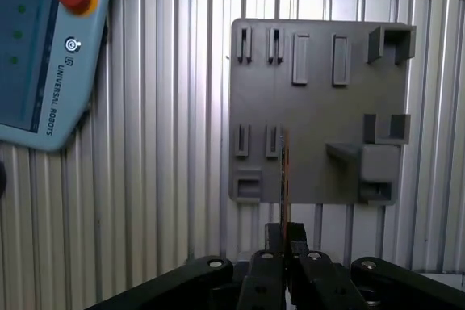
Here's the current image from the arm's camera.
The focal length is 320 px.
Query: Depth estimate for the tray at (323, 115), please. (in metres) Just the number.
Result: 0.379
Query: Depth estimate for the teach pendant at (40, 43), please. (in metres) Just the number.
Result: 0.347
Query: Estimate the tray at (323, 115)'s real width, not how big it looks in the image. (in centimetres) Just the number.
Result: 20.2
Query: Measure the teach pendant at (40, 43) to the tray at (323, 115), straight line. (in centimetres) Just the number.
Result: 32.7
